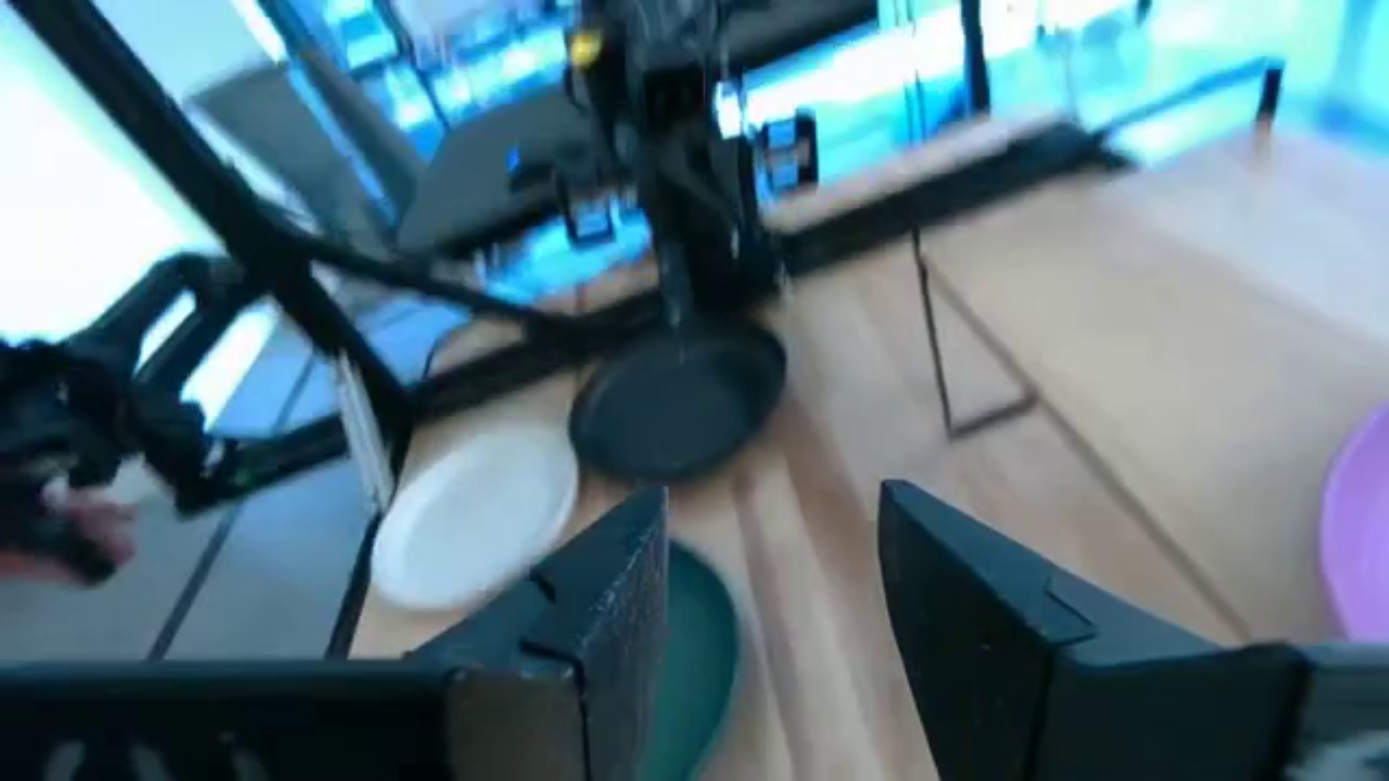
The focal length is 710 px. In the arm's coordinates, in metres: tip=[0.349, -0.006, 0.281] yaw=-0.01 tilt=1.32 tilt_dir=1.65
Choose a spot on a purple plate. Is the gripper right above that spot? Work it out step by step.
Purple plate: at (1357, 484)
Spot straight below the gripper: below the image
Error right in the image ≈ 0.144 m
Error up in the image ≈ 0.067 m
Image right, in the arm's axes = (cos(yaw), sin(yaw)) = (cos(-0.01), sin(-0.01)) = (1.000, -0.010)
Image up, in the arm's axes = (-sin(yaw), cos(yaw)) = (0.010, 1.000)
Move = error right · image right + error up · image up = 0.144 · (1.000, -0.010) + 0.067 · (0.010, 1.000) = (0.145, 0.066) m
Target = tip + move = (0.349, -0.006) + (0.145, 0.066) = (0.494, 0.060) m
Distance to move = √(0.145² + 0.066²) = 0.159 m
Lined up (within 0.02 m)? 0.159 ≥ 0.02, so no
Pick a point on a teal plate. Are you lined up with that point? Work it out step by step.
Teal plate: at (697, 682)
Spot straight below the gripper: below the image
Error right in the image ≈ -0.114 m
Error up in the image ≈ 0.152 m
Image right, in the arm's axes = (cos(yaw), sin(yaw)) = (cos(-0.01), sin(-0.01)) = (1.000, -0.010)
Image up, in the arm's axes = (-sin(yaw), cos(yaw)) = (0.010, 1.000)
Move = error right · image right + error up · image up = -0.114 · (1.000, -0.010) + 0.152 · (0.010, 1.000) = (-0.112, 0.153) m
Target = tip + move = (0.349, -0.006) + (-0.112, 0.153) = (0.237, 0.147) m
Distance to move = √((-0.112)² + 0.153²) = 0.190 m
Lined up (within 0.02 m)? 0.190 ≥ 0.02, so no
